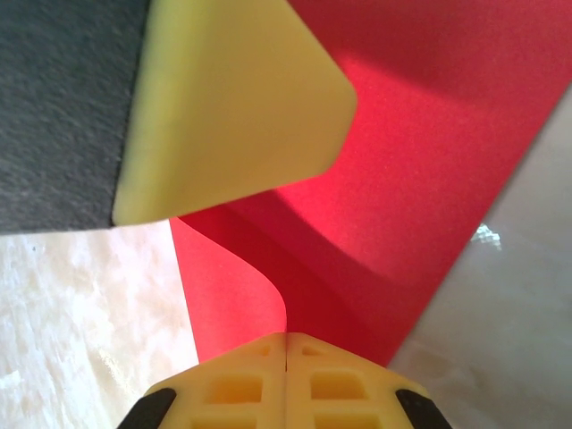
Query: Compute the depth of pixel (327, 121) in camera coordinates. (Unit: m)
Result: 0.063 metres, roughly.
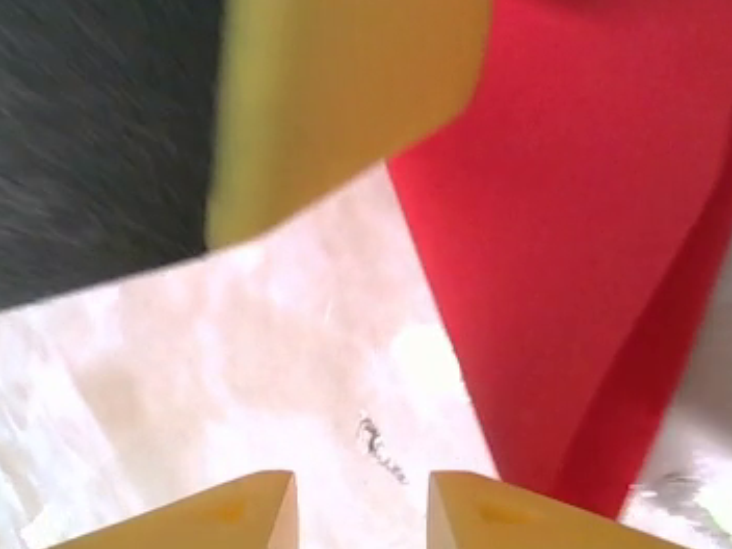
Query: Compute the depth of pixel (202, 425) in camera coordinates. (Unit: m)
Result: 0.171 metres, roughly.
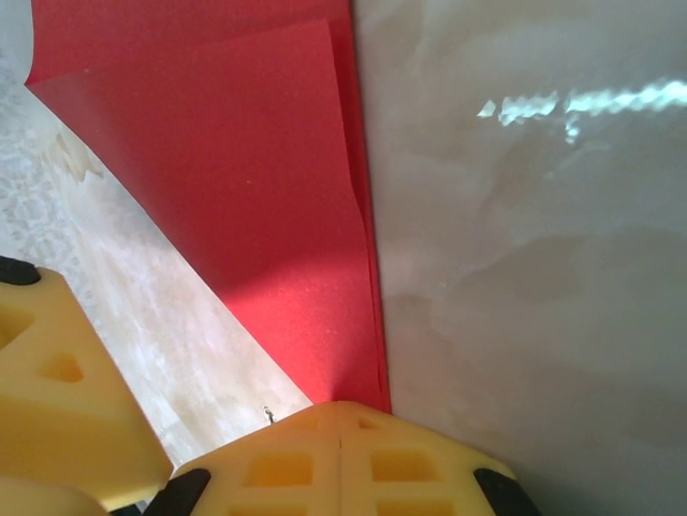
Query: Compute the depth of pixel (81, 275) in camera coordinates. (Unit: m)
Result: 0.221 metres, roughly.
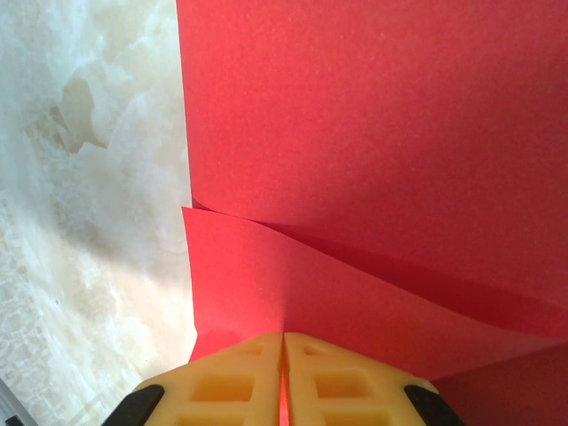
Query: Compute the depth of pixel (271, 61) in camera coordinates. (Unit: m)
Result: 0.073 metres, roughly.
